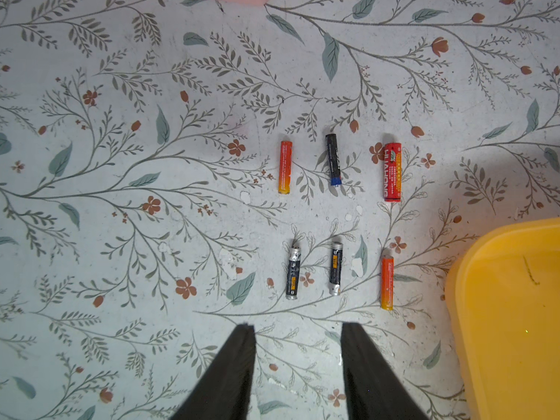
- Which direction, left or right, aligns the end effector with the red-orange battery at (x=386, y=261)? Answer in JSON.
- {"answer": "right"}
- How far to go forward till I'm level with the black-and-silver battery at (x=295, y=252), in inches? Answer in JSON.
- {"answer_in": 4.4}
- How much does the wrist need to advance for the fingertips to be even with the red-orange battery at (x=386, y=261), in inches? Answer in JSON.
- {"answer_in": 4.2}
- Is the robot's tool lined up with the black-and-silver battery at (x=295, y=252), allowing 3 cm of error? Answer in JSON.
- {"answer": false}
